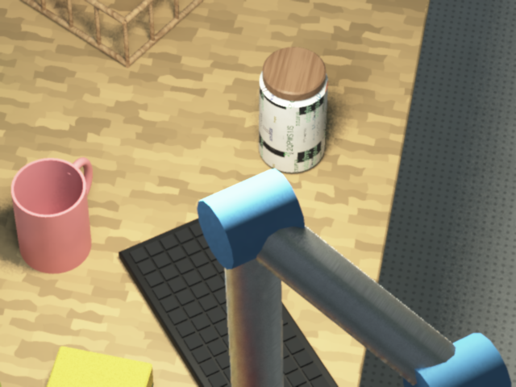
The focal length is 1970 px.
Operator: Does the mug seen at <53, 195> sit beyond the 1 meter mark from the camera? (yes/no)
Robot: yes
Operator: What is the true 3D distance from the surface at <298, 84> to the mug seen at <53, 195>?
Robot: approx. 0.31 meters
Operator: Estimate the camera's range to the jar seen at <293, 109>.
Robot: approx. 2.22 meters
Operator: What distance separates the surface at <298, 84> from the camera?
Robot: approx. 2.21 meters
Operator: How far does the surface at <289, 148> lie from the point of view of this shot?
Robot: approx. 2.27 meters
